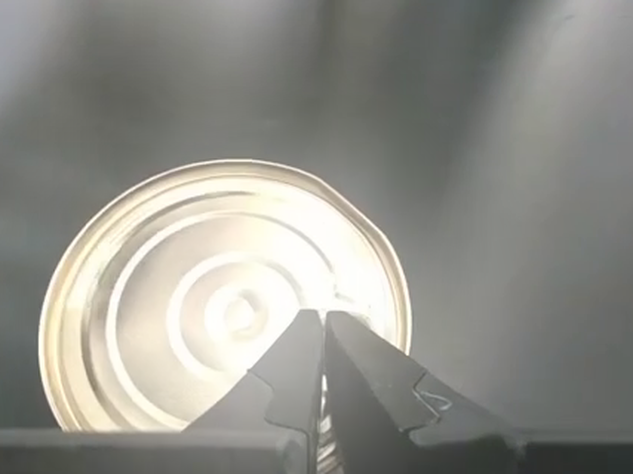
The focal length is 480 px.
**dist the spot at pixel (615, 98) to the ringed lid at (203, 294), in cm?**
18.4

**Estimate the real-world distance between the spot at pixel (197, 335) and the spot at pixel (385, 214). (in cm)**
8.0

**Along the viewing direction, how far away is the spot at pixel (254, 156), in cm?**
17.9

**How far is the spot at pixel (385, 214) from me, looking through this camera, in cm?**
17.0

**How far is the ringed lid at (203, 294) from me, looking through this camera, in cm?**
12.3

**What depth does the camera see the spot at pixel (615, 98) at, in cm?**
20.3

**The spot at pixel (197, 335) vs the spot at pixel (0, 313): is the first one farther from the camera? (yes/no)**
no

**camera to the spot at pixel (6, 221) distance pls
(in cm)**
16.1

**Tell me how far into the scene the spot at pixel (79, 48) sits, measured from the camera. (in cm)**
20.6

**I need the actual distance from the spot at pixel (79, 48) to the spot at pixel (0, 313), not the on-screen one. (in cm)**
12.5

